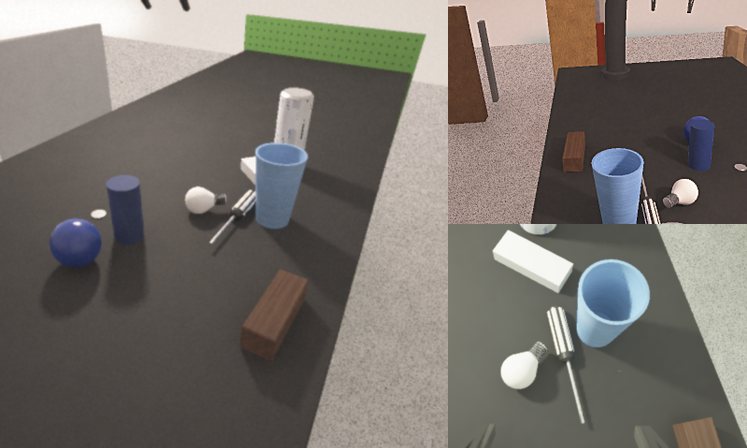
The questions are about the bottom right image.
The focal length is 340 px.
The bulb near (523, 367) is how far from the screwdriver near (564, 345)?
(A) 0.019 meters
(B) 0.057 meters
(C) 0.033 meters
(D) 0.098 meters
(B)
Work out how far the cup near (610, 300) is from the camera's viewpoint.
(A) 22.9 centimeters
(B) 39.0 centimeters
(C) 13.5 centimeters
(B)
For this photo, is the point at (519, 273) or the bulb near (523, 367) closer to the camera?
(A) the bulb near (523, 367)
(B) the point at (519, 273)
(A)
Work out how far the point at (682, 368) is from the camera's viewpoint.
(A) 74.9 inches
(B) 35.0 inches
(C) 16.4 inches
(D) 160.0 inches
(C)
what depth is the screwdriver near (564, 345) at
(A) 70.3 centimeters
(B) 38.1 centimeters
(B)
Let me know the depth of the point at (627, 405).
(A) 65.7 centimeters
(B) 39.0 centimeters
(B)
